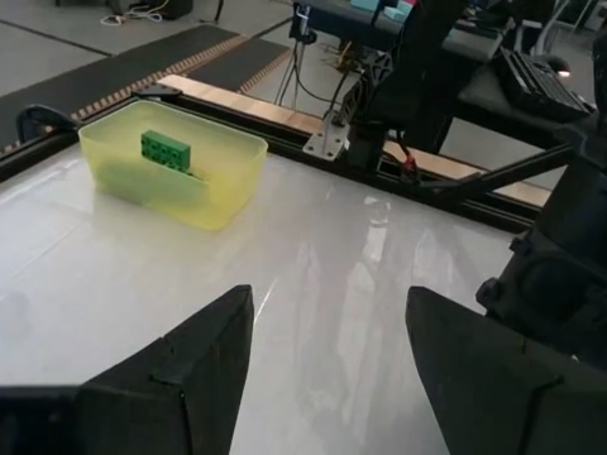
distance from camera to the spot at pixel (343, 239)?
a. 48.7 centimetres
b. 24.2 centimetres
a

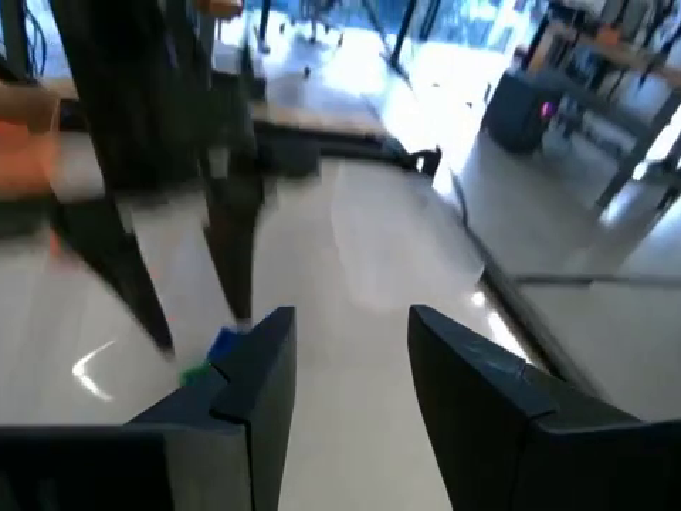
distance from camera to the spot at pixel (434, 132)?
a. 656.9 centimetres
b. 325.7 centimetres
b

